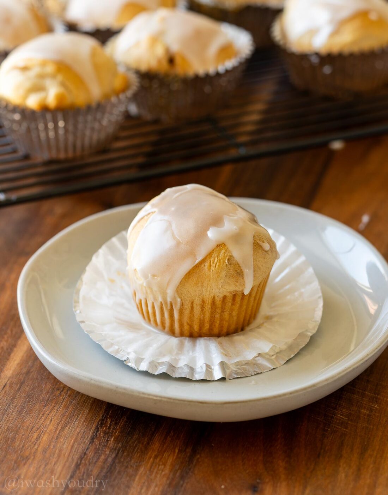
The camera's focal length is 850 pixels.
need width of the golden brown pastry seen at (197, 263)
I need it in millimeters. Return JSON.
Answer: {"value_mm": 69}
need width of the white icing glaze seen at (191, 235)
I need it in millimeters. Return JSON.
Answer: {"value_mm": 59}
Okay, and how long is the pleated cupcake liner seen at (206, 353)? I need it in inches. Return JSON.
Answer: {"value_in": 4.6}
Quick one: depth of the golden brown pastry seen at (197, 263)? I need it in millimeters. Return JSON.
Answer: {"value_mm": 393}
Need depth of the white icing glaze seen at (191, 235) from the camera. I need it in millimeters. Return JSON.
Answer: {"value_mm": 396}
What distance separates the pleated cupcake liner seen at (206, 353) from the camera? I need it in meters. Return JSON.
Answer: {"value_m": 0.394}
